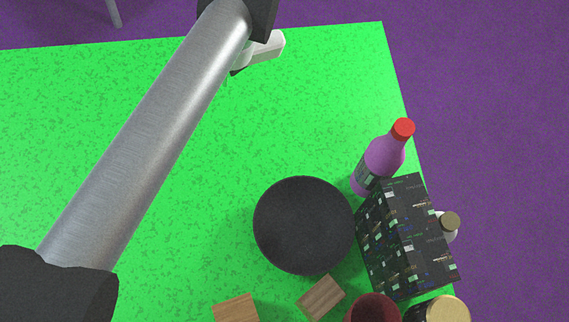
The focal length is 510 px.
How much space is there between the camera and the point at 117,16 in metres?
1.682

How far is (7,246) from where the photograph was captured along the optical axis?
1.125 feet

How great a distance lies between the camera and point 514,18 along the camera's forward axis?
189.8 centimetres

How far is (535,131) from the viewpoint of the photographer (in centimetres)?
172.2

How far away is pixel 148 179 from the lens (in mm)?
396

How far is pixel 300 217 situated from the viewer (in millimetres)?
883

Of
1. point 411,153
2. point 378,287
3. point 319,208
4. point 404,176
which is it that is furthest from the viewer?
point 411,153

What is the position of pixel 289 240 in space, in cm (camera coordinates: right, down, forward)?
(0.9, 13.5, 86.6)

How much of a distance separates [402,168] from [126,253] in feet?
1.661

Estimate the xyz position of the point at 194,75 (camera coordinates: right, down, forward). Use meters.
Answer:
(-0.079, -0.076, 0.453)

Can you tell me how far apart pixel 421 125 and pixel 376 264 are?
983 millimetres

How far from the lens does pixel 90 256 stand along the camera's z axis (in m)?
0.349

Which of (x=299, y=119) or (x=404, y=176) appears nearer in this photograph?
(x=404, y=176)

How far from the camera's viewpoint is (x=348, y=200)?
90.6 cm

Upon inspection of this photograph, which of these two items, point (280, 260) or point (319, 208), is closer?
point (280, 260)

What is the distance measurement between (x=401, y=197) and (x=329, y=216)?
0.669 feet

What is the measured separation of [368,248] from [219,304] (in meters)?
0.252

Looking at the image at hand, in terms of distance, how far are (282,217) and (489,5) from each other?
4.774 ft

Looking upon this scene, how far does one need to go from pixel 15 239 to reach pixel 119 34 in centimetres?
105.8

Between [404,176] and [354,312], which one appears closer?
[404,176]

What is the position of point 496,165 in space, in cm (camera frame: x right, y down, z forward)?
(69.0, 1.4, 166.3)

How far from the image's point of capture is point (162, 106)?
0.425 meters

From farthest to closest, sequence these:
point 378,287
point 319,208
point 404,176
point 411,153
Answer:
1. point 411,153
2. point 319,208
3. point 378,287
4. point 404,176
